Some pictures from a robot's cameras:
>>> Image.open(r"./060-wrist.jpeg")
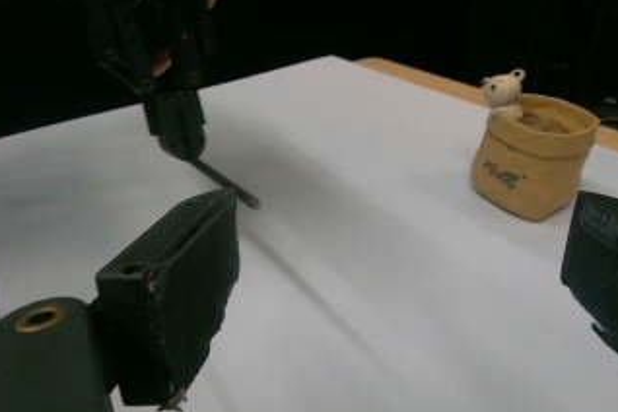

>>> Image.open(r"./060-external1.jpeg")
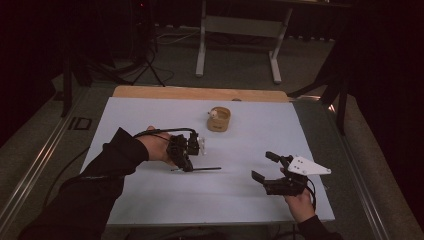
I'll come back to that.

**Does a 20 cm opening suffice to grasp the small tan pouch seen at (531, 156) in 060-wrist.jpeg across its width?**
yes

